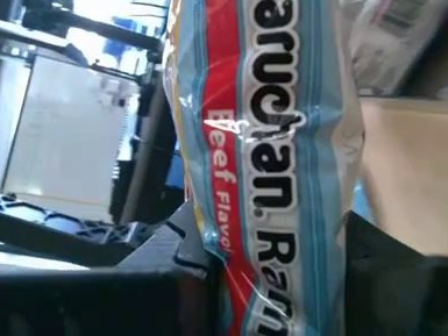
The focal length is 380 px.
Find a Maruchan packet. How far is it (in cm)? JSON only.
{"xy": [262, 91], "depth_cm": 5.6}
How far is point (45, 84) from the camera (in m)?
2.62
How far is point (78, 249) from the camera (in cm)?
41.8
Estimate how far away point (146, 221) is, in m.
0.75
